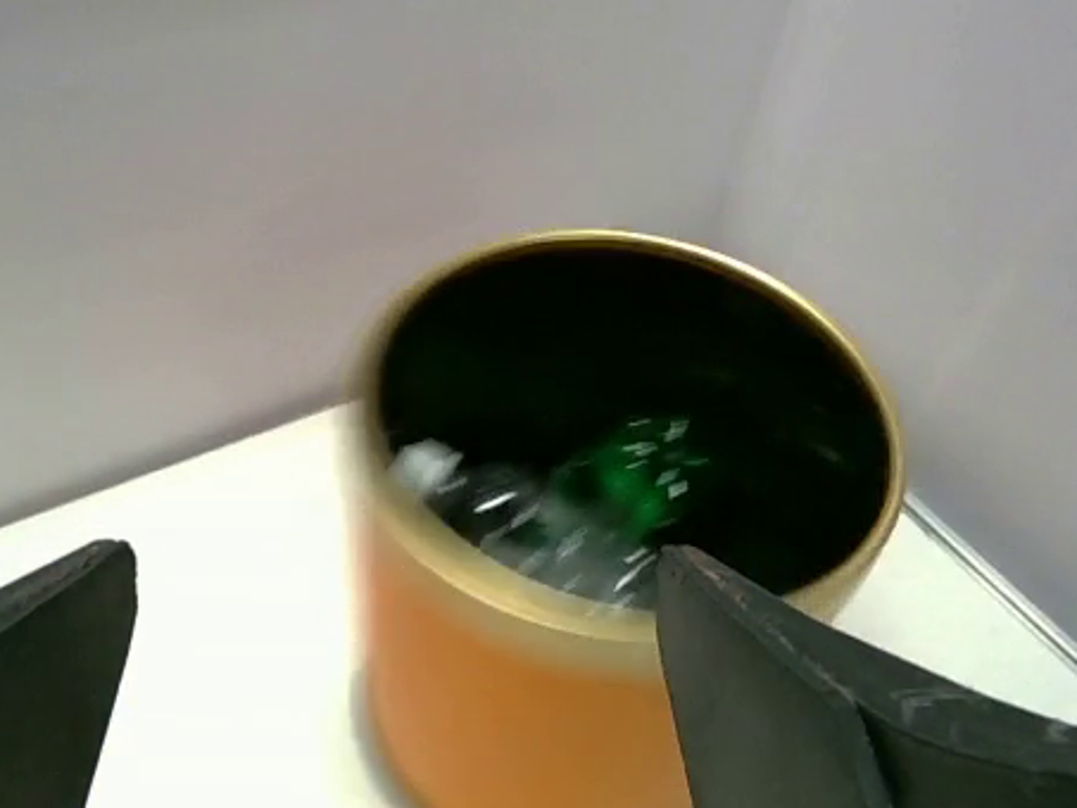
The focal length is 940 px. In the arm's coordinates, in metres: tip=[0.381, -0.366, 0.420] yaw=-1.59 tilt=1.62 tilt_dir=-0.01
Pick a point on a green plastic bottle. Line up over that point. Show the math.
Green plastic bottle: at (628, 471)
Spot straight below the gripper: below the picture
Offset right in the picture ≈ 0.120 m
Offset up in the picture ≈ 0.236 m
Picture right, in the arm's axes = (cos(yaw), sin(yaw)) = (cos(-1.59), sin(-1.59)) = (-0.019, -1.000)
Picture up, in the arm's axes = (-sin(yaw), cos(yaw)) = (1.000, -0.019)
Move = offset right × picture right + offset up × picture up = 0.120 × (-0.019, -1.000) + 0.236 × (1.000, -0.019) = (0.234, -0.124) m
Goal = tip + move = (0.381, -0.366) + (0.234, -0.124) = (0.615, -0.490) m
Distance to move = √(0.234² + (-0.124)²) = 0.265 m
Lined up to begin with (within 0.02 m)? 0.265 ≥ 0.02, so no
